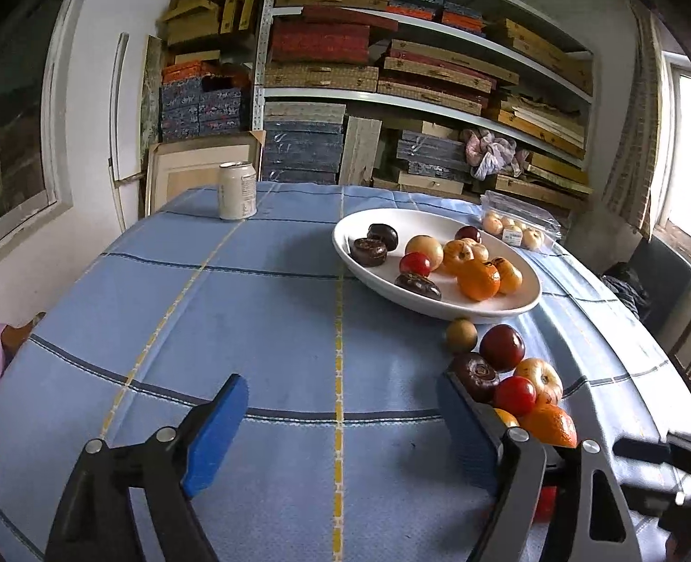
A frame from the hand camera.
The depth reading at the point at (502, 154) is 46 inches.
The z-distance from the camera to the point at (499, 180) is 46 inches.
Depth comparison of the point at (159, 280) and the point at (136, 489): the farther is the point at (159, 280).
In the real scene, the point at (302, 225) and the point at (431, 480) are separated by 15 inches, point to point.
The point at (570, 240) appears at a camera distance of 54 inches.
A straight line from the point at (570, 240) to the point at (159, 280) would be 79 inches long.
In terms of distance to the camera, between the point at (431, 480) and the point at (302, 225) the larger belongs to the point at (302, 225).
